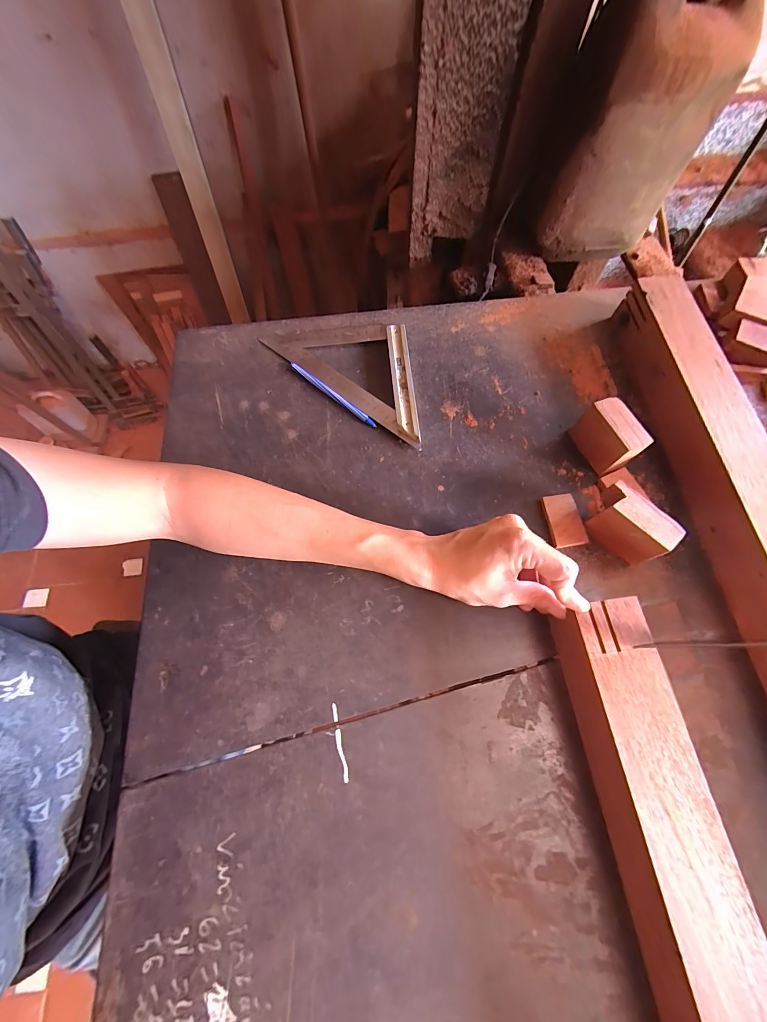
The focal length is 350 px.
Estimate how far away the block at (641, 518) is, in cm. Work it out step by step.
Edge pixels: (601, 496), (675, 549)
Actual size ~ 8.8 cm
Apparent size = sqrt((675 - 601)**2 + (549 - 496)**2) = 91 px
Depth = focal length * actual size / apparent size = 350 * 8.8 / 91 = 33.8 cm
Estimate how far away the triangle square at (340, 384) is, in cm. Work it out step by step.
Edge pixels: (260, 338), (420, 447)
Actual size ~ 24.0 cm
Apparent size = sqrt((420 - 260)**2 + (447 - 338)**2) = 194 px
Depth = focal length * actual size / apparent size = 350 * 24.0 / 194 = 43.3 cm
